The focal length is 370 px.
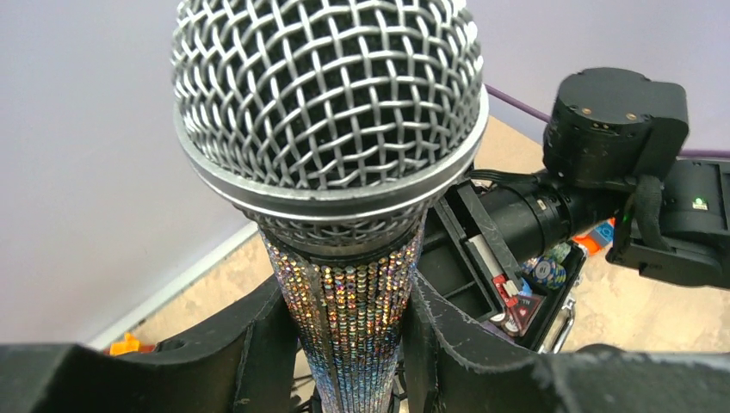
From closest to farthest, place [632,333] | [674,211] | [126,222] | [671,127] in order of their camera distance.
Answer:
[671,127] < [674,211] < [126,222] < [632,333]

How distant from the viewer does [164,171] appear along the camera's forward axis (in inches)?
17.37

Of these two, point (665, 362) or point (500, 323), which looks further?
point (500, 323)

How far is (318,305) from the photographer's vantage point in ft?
0.28

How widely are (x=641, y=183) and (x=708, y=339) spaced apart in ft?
1.66

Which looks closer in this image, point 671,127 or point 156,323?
point 671,127

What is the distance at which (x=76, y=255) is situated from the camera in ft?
1.39

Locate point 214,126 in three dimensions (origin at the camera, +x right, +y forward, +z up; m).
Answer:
(-0.022, 0.053, 0.012)

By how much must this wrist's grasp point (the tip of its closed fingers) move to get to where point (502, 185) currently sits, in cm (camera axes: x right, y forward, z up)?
(10.2, 11.4, 4.2)

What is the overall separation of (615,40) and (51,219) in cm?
79.4

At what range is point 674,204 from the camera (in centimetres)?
24.4

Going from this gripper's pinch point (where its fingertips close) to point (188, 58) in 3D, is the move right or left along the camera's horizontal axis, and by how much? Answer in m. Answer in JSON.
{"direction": "left", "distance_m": 0.018}

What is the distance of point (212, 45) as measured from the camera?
50 mm

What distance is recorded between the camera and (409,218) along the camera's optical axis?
6.4cm

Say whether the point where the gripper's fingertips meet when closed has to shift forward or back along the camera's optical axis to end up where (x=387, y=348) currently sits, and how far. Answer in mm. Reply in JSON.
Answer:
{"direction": "back", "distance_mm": 39}

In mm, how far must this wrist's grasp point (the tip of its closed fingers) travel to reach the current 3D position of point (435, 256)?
102

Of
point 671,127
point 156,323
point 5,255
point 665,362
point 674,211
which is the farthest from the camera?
point 156,323

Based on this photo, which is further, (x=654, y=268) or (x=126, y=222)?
(x=126, y=222)

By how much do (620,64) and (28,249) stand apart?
83.6 cm

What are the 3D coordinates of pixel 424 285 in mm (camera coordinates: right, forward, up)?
(17, 116, -24)

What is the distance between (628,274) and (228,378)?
69.6cm

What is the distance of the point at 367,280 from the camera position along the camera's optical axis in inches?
3.06

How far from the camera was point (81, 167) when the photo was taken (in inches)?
14.35

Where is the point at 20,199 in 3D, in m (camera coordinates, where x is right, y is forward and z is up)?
(-0.328, 0.342, 0.010)

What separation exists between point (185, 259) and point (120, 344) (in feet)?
0.47

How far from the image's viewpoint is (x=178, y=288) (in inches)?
20.10

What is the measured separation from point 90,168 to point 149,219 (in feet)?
0.36
